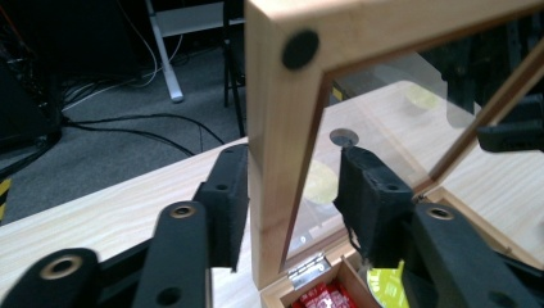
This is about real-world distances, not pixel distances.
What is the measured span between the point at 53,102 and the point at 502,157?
1822 mm

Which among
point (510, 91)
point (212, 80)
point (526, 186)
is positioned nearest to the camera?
point (510, 91)

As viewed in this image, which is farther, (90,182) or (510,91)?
(90,182)

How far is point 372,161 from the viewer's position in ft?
0.300

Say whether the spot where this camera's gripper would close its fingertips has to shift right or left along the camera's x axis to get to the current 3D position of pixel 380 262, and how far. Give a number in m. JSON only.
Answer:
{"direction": "right", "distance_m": 0.022}

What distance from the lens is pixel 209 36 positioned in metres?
2.193

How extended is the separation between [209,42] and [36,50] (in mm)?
1096

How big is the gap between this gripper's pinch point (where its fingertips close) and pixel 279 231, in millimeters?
58

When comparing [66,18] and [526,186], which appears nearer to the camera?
[526,186]

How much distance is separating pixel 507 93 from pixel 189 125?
4.744 feet

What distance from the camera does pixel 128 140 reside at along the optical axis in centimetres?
141.2

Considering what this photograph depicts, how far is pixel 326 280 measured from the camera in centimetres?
25.8

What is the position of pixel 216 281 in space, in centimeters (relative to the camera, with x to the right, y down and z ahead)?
(-6.2, 14.2, 30.9)

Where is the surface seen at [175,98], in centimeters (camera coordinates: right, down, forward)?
(-56.8, -32.9, 163.1)

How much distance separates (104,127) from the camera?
4.871 ft

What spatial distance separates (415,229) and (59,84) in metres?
2.151

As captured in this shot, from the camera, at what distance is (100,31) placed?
56.11 inches

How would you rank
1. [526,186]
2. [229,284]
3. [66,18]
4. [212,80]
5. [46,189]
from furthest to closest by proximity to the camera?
[212,80] → [66,18] → [46,189] → [526,186] → [229,284]

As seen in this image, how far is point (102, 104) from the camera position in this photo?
1.641 metres

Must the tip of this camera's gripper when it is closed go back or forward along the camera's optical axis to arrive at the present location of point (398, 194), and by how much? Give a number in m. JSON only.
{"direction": "back", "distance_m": 0.040}

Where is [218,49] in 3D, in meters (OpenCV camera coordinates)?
(-0.417, -0.820, 2.177)

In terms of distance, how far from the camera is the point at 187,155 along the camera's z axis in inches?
52.41

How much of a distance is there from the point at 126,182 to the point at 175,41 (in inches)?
67.86

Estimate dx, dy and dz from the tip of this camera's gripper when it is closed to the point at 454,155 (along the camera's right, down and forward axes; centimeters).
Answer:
(16.5, -0.6, 15.1)

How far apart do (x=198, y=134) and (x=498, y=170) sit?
126.2 centimetres

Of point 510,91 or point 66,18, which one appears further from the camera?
point 66,18

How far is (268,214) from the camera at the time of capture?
130mm
